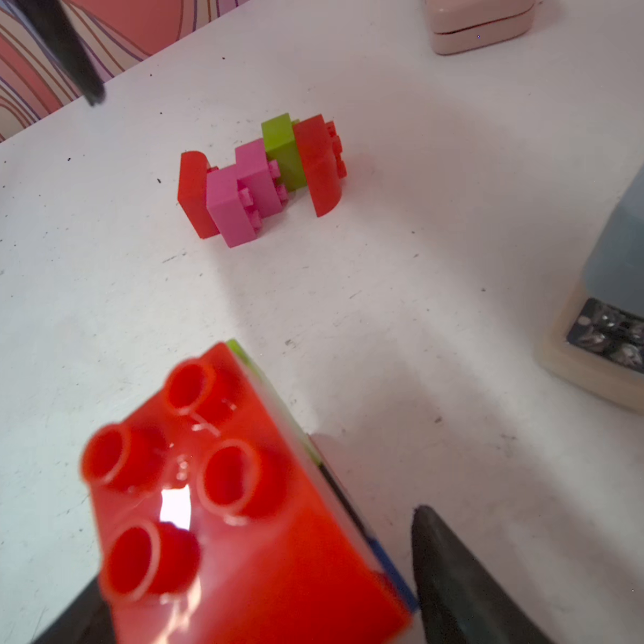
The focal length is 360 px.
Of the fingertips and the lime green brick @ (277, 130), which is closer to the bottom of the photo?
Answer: the fingertips
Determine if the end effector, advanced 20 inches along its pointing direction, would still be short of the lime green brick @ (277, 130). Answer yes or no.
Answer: no
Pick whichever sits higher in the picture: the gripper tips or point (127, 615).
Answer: the gripper tips
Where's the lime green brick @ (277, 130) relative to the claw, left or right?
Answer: left
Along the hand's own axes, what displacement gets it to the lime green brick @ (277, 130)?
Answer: left 0.5 inches, up 3.4 inches and forward 7.7 inches
